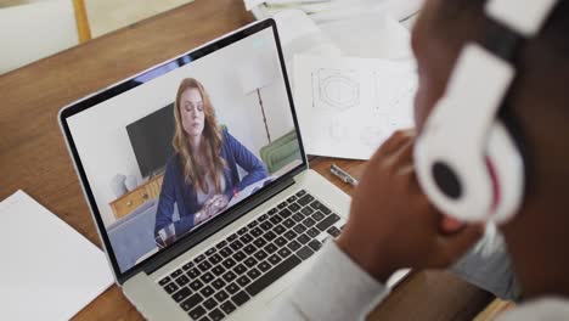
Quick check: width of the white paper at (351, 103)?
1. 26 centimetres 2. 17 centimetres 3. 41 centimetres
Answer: 2. 17 centimetres
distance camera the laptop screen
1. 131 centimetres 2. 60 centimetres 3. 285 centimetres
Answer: 1. 131 centimetres
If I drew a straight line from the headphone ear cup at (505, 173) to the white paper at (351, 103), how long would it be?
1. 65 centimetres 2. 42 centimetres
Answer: 1. 65 centimetres
